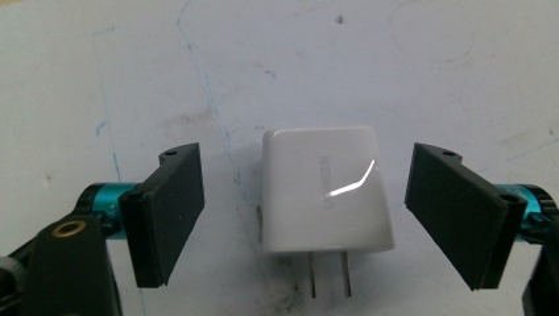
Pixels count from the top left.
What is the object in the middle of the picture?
It is a white plug-in charger with two prongs.
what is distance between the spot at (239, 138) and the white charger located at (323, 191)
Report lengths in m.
I get 0.059 m.
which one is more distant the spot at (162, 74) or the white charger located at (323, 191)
The spot at (162, 74) sits farther back.
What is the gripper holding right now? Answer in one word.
Nothing
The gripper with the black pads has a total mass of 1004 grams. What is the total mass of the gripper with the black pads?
Its total mass is 1004 grams.
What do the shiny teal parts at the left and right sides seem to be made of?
They seem to be made of metal.
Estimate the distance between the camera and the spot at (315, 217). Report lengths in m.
It's about 0.101 m away.
